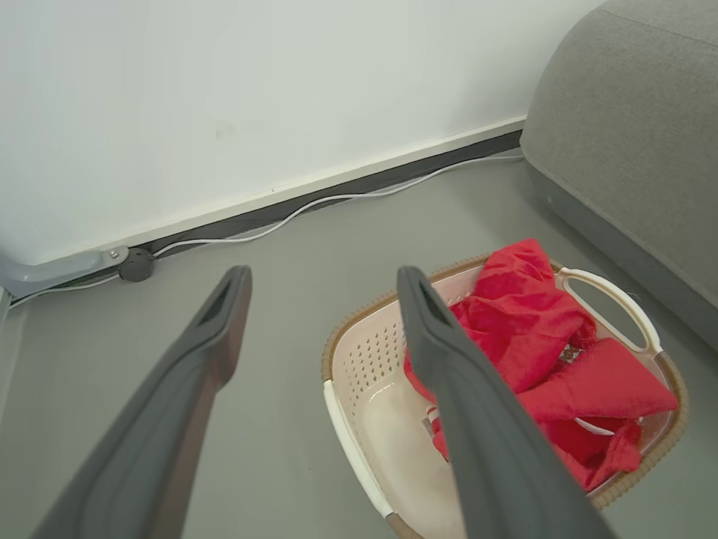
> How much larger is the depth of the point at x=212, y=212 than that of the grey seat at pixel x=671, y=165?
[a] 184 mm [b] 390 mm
a
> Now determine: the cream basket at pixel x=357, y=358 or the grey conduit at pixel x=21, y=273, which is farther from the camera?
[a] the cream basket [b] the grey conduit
b
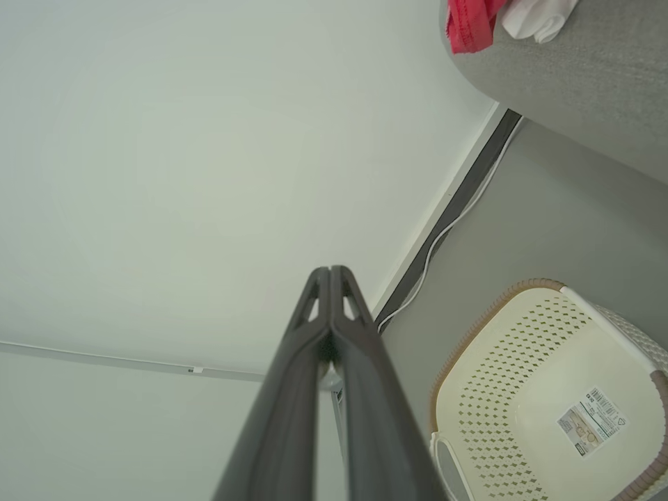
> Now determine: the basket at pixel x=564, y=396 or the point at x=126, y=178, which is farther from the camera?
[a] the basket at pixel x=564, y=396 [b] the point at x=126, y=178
b
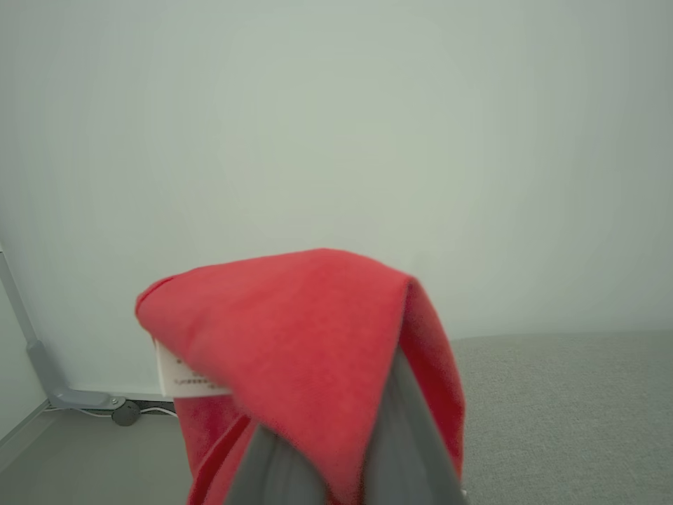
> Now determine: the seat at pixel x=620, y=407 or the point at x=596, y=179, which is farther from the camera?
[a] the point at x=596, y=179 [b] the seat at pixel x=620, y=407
a
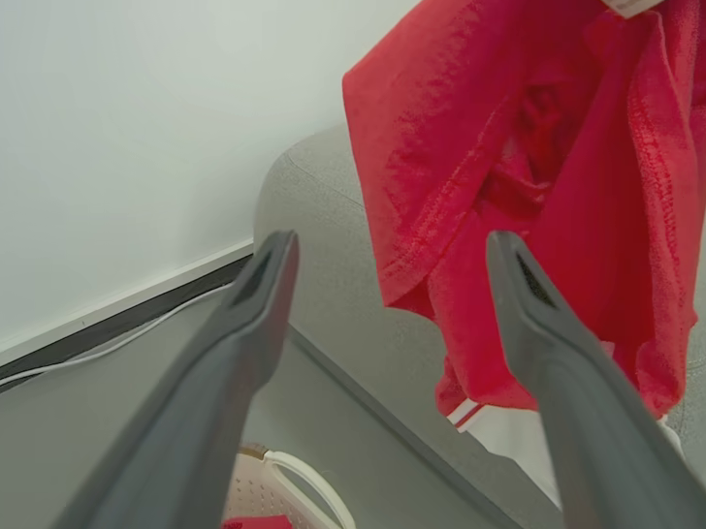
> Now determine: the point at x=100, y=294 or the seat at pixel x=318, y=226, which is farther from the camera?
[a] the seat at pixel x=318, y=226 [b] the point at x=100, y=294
b
